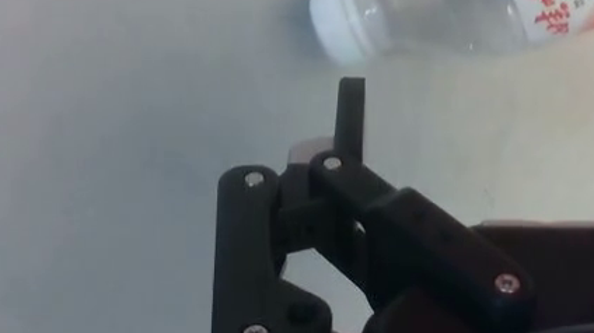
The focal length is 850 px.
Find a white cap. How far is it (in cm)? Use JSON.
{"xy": [336, 20], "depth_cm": 31.1}
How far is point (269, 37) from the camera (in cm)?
36.1
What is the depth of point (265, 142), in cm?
39.4
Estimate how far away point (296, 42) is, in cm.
36.2
